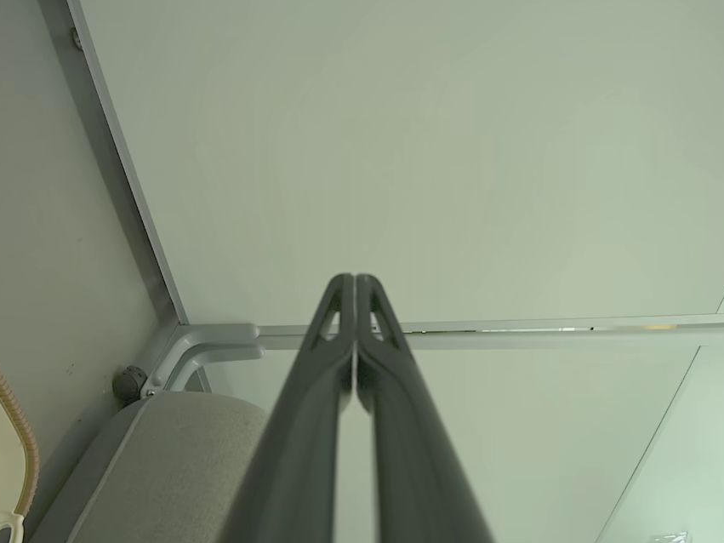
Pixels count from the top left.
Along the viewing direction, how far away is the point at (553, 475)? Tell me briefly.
About 117.0 cm.

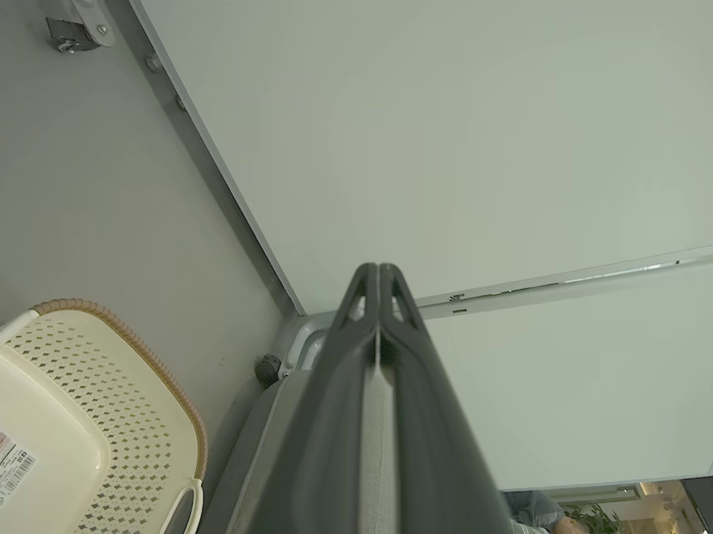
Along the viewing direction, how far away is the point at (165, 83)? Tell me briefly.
About 73.1 cm.

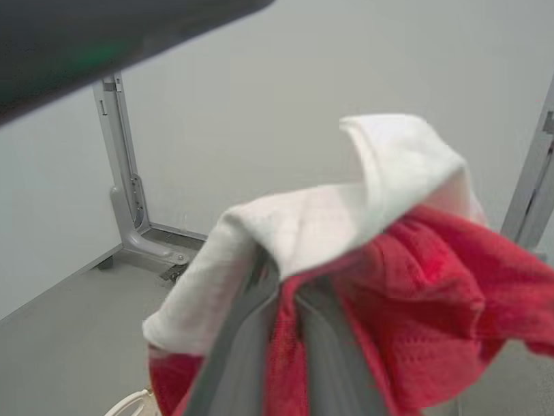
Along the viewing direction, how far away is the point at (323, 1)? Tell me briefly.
About 63.9 cm.

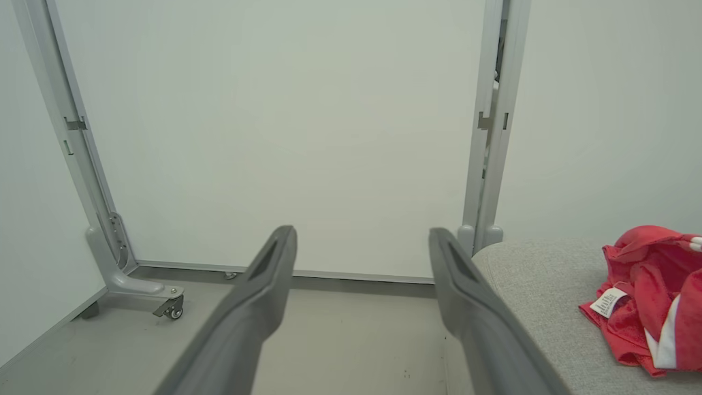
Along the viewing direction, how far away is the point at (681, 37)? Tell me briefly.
About 59.3 cm.

